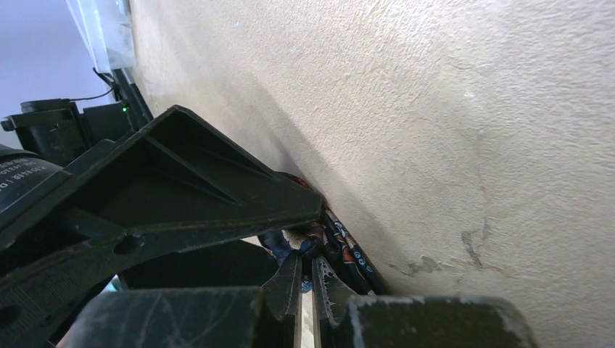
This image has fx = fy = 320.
the fabric at [323, 238] offset left or right: 0.7 centimetres right
axial distance tip to the fabric at [323, 238]: 0.6 centimetres
